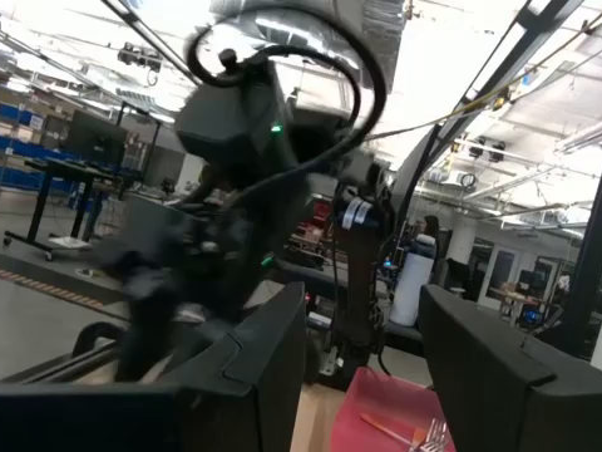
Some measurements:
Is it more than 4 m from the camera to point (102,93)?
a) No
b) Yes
b

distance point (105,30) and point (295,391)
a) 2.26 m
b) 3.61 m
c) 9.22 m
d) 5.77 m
d

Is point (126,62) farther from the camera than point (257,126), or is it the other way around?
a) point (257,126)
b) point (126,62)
b

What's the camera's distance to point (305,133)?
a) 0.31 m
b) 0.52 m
a

